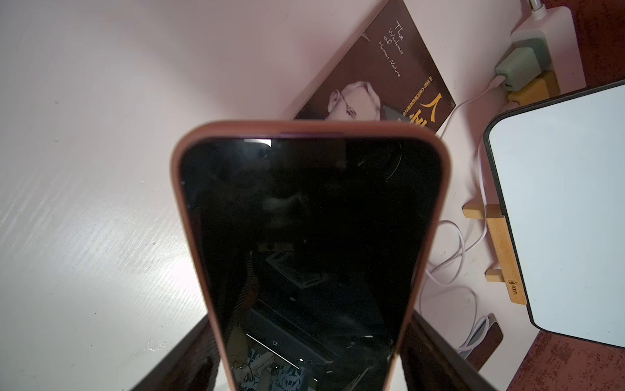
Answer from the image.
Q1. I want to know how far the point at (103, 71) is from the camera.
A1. ~163 millimeters

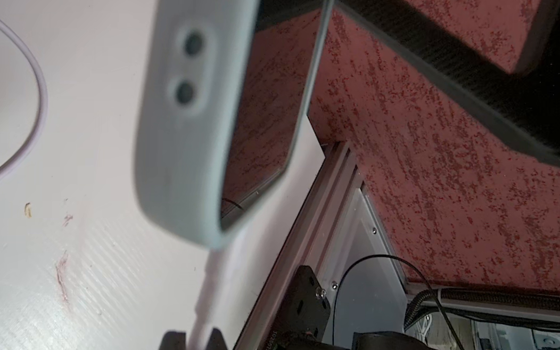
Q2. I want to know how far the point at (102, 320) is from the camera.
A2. ~222 millimeters

